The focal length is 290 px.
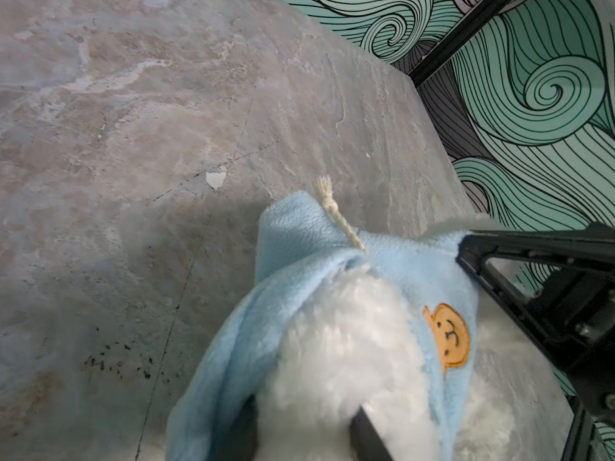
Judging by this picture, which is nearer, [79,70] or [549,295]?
[549,295]

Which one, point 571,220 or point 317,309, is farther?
point 571,220

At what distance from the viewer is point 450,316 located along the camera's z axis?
151 millimetres

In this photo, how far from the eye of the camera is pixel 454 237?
167 mm

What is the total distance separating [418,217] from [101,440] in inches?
16.29

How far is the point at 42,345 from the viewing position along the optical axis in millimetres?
131

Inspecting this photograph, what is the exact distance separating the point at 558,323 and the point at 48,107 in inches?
12.61

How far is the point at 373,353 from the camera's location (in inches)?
3.47

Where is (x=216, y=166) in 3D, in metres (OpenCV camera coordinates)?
(-0.077, -0.049, 0.240)

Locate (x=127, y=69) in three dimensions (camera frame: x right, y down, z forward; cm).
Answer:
(-14.1, -11.8, 22.7)

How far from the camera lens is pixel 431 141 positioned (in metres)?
0.606

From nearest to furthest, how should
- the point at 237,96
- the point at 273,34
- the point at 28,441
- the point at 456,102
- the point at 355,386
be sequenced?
the point at 355,386 < the point at 28,441 < the point at 237,96 < the point at 273,34 < the point at 456,102

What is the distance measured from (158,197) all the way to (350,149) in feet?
0.860

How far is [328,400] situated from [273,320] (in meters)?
0.027

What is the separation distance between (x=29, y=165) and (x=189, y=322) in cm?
12.3

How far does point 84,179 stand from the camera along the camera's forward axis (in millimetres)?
174

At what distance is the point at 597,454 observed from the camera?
478 millimetres

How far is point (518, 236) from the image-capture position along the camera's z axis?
0.155m

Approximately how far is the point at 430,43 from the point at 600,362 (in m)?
0.740

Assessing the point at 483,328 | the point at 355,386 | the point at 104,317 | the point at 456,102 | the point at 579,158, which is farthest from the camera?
the point at 456,102

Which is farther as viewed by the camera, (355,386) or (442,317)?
(442,317)

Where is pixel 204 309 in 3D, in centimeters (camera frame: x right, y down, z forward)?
(-6.8, 4.9, 18.5)

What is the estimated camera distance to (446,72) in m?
0.714
